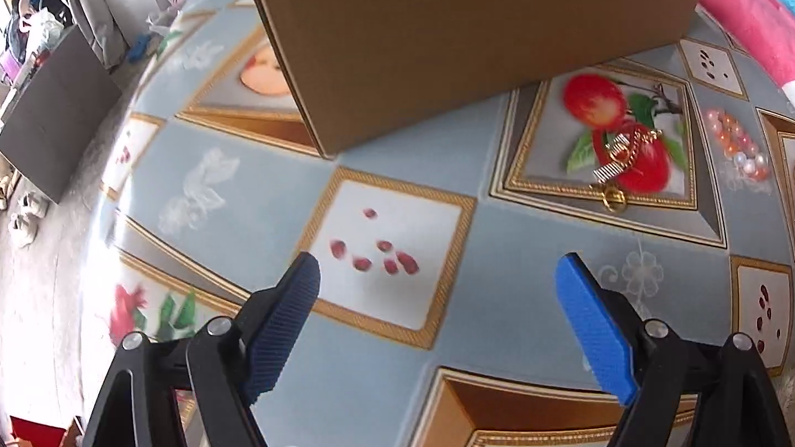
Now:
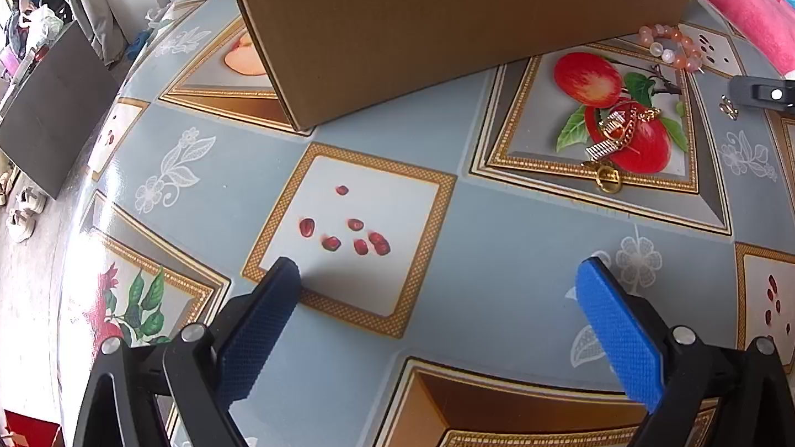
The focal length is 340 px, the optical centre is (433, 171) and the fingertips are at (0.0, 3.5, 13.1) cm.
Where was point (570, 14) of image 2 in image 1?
[580, 39]
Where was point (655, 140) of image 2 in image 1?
[657, 161]
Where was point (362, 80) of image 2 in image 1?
[386, 107]
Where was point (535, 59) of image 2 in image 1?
[545, 83]
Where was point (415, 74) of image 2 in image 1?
[435, 100]
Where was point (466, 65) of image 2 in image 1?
[483, 90]
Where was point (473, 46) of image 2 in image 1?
[489, 73]
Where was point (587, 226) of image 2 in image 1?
[595, 243]
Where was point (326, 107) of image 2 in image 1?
[350, 133]
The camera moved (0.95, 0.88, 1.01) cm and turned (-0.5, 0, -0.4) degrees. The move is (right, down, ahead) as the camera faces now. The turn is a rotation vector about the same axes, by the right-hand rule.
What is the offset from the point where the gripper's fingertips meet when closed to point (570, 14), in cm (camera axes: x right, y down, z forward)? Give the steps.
In image 1: (580, 39)
Lens distortion: too large to triangulate
Depth by eye ≈ 15.4 cm
Right of the camera ≈ 7.2 cm
Down from the camera ≈ -8.2 cm
From the fingertips = (right, down, depth) − fingertips = (7.2, -8.2, 15.4) − (0.0, 3.5, 13.1) = (7.2, -11.7, 2.3) cm
If I closed now, would that point be between the fingertips? no
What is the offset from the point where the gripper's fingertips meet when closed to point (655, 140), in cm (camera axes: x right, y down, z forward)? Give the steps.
In image 1: (657, 161)
Lens distortion: too large to triangulate
Depth by eye ≈ 14.3 cm
Right of the camera ≈ 11.0 cm
Down from the camera ≈ -1.5 cm
From the fingertips = (right, down, depth) − fingertips = (11.0, -1.5, 14.3) − (0.0, 3.5, 13.1) = (11.0, -5.0, 1.2) cm
If I closed now, would that point be between the fingertips? no
